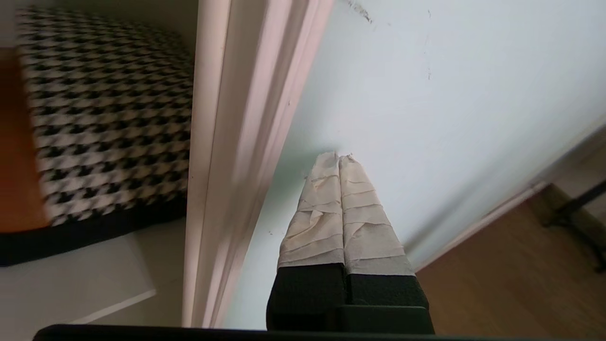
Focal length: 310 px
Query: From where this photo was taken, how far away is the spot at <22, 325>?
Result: Approximately 29.9 centimetres
